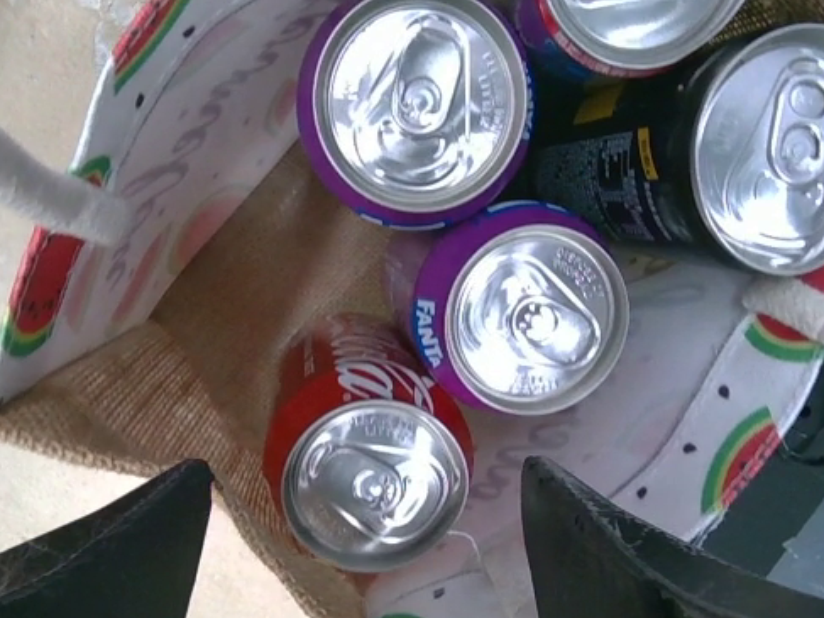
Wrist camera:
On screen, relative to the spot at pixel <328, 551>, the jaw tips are higher.
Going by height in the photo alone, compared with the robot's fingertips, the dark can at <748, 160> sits higher.
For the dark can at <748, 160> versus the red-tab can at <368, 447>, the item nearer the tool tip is the red-tab can.
